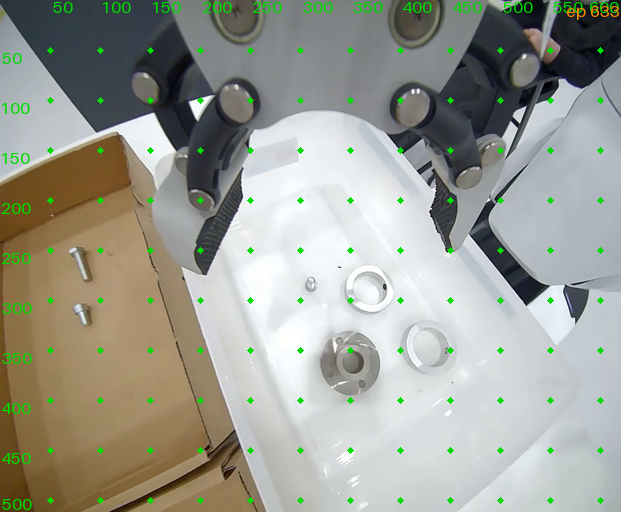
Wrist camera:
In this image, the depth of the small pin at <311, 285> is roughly 25.1 cm.
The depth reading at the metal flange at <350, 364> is 20.5 cm.
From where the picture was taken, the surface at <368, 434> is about 20.1 cm away.
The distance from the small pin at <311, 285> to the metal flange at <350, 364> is 8.8 cm.
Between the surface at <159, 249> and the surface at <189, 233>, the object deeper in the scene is the surface at <159, 249>.
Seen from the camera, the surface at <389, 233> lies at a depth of 28.5 cm.
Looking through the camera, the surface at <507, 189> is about 33.7 cm away.
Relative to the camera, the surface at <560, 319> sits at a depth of 60.5 cm.
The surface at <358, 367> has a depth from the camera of 20.5 cm.
